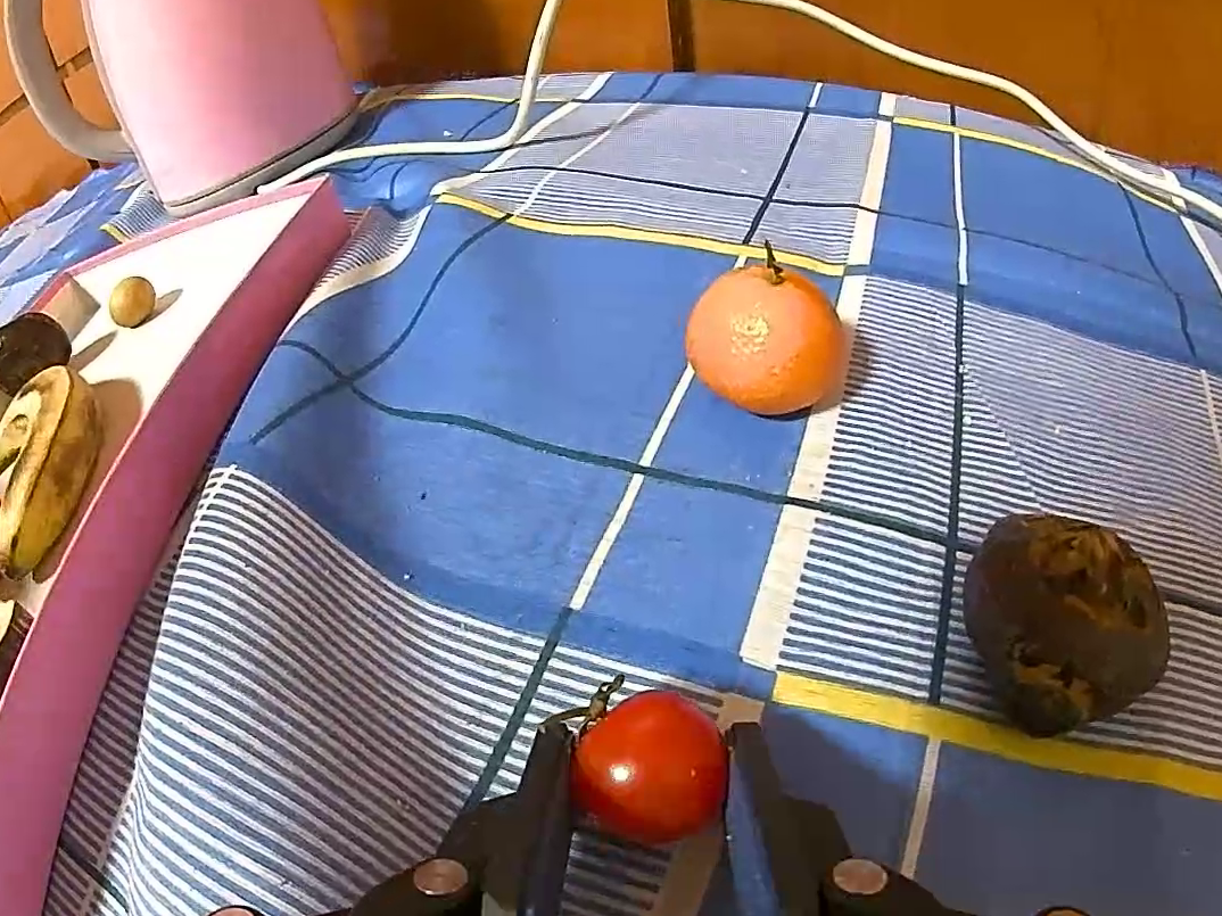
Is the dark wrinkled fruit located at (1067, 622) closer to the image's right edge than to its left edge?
Yes

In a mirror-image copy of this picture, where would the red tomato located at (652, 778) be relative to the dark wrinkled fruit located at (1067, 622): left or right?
Right

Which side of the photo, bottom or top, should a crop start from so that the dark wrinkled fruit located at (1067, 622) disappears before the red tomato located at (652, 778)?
Top

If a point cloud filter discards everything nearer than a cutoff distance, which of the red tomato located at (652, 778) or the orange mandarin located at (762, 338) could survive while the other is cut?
The orange mandarin

